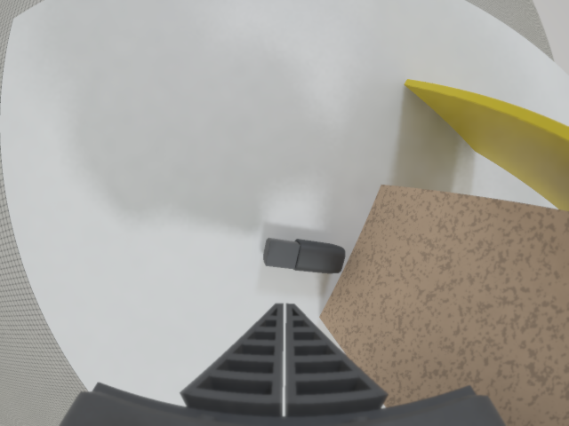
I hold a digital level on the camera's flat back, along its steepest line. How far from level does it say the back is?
16 deg
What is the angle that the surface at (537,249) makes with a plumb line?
0 deg
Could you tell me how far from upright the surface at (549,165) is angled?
25 deg
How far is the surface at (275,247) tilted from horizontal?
1 deg
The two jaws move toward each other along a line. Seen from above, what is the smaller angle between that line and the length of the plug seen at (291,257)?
12 deg
